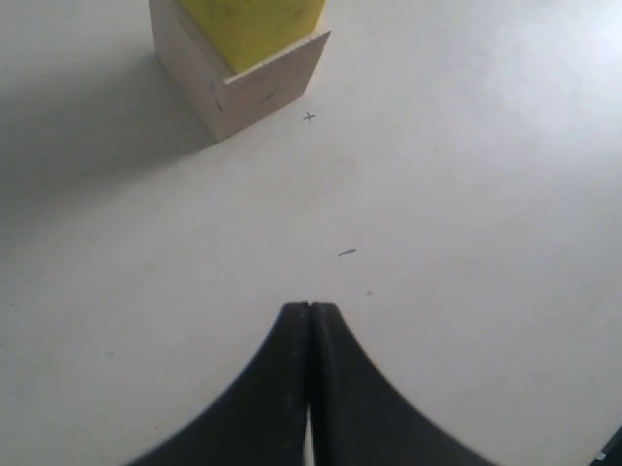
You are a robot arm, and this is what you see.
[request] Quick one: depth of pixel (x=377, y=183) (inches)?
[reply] Maybe 14.2 inches.
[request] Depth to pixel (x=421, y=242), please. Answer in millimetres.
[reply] Estimated at 357 millimetres.
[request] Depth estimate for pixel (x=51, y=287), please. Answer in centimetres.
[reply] Close to 29.3 centimetres.
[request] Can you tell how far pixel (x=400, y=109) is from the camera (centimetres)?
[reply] The camera is 38.4 centimetres from pixel (x=400, y=109).
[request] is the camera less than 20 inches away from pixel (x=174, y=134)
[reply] Yes
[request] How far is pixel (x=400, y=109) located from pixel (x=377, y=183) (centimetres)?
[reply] 6.8 centimetres or so.
